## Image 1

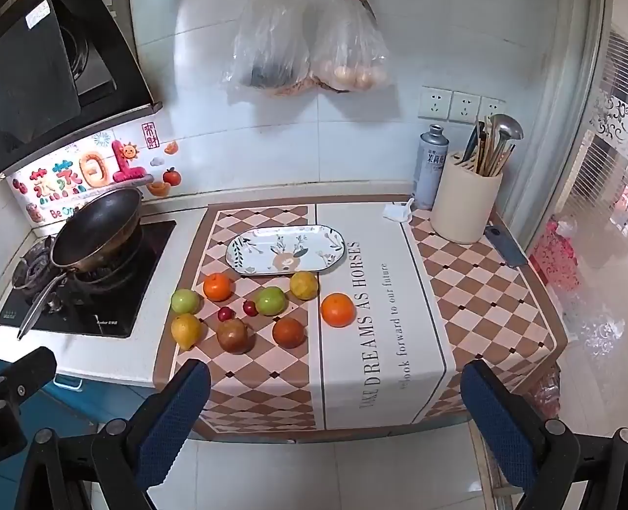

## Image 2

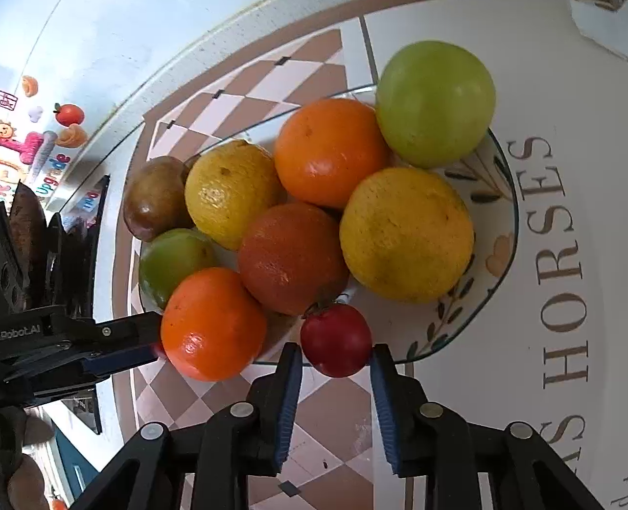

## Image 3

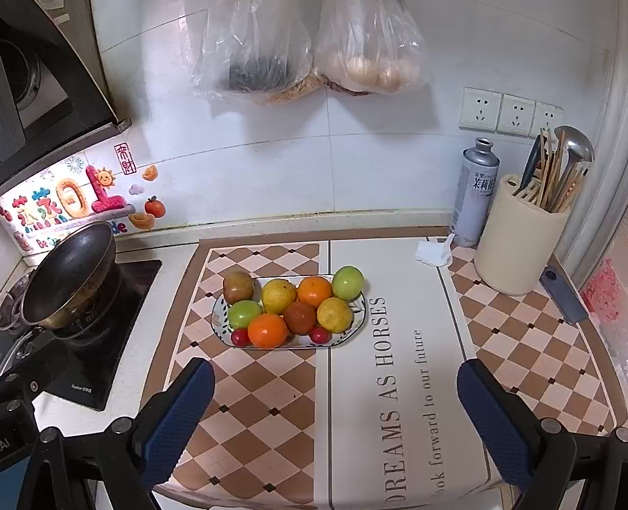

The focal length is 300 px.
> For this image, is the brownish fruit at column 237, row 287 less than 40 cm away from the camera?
no
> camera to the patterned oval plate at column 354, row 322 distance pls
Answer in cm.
~49.0 cm
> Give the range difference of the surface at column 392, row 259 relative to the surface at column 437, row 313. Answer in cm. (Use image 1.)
~11.8 cm
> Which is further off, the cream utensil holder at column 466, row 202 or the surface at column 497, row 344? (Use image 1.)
the cream utensil holder at column 466, row 202
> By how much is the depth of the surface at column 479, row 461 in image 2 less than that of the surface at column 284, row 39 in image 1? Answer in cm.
44.2 cm
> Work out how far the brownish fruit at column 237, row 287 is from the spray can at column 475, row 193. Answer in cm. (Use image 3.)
~49.1 cm
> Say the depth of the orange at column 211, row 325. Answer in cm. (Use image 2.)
~13.3 cm
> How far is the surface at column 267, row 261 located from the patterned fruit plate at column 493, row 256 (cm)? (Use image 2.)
~10.0 cm
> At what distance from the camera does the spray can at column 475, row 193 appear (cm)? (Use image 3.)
~53.7 cm
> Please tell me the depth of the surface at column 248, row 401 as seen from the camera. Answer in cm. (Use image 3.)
~42.3 cm
